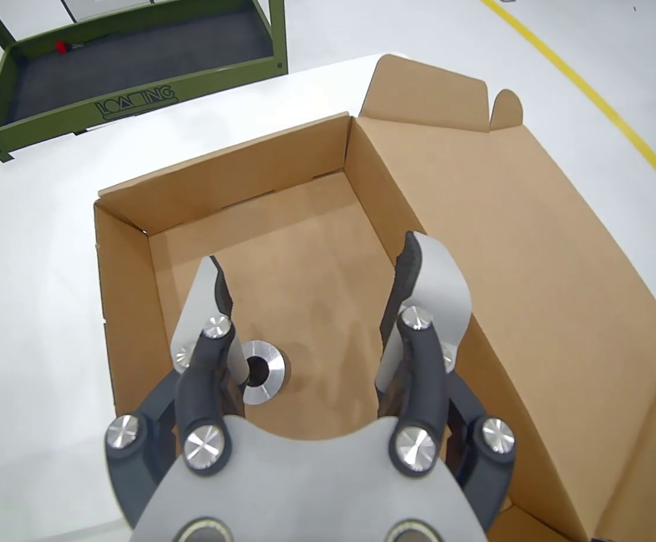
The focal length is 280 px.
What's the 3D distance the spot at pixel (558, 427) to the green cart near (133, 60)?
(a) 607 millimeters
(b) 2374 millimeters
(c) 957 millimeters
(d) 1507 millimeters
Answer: c
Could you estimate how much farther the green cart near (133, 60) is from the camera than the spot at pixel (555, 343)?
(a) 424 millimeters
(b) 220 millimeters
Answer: a
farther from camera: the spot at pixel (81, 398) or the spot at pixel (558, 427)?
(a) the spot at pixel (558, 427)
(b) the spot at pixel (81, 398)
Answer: b
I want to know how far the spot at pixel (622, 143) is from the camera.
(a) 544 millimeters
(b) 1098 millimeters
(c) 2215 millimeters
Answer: b
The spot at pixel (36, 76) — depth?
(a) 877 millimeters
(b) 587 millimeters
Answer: b
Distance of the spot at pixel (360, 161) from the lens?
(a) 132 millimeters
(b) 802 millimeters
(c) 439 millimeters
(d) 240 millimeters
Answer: d
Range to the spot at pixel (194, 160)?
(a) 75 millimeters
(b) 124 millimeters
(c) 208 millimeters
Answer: c
